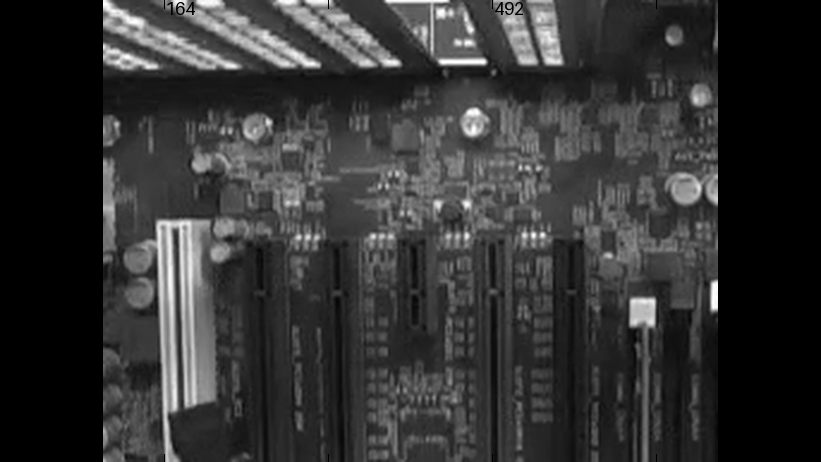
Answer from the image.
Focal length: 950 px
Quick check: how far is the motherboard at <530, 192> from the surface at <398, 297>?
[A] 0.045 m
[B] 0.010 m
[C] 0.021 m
A
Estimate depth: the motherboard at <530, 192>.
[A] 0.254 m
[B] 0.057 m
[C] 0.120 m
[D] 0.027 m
A
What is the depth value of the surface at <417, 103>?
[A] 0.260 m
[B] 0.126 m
A
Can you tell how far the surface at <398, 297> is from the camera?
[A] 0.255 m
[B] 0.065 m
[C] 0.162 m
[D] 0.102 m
A
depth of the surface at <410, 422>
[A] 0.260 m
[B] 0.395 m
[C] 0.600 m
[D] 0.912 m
A
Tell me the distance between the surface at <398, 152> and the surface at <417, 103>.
0.014 m.
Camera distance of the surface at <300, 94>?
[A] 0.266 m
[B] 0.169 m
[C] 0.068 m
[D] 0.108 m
A
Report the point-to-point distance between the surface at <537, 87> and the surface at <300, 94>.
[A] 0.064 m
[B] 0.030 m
A
